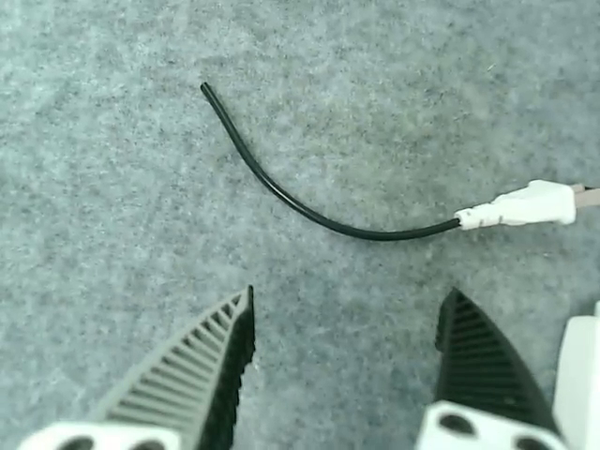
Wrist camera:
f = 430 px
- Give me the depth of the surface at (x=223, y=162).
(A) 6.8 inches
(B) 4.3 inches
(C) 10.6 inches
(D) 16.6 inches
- (A)
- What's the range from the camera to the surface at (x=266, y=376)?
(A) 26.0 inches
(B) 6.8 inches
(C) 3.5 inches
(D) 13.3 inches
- (B)
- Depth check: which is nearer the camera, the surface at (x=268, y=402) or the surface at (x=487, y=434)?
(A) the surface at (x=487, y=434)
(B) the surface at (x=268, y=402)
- (A)
